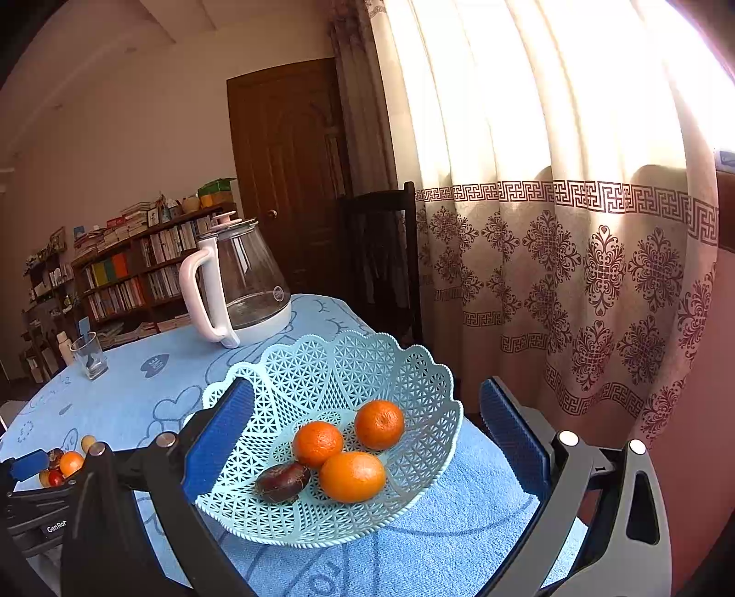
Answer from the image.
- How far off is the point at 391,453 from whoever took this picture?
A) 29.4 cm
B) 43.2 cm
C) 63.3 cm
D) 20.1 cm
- D
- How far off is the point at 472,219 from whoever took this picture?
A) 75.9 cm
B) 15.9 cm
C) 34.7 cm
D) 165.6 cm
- A
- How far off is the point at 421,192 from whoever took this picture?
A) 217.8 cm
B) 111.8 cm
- B
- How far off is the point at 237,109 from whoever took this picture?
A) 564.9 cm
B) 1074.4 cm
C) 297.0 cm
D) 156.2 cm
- D
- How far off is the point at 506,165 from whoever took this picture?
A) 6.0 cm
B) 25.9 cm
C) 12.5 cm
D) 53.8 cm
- D
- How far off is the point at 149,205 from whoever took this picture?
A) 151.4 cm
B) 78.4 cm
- A
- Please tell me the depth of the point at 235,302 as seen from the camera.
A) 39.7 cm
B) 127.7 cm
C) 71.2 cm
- A
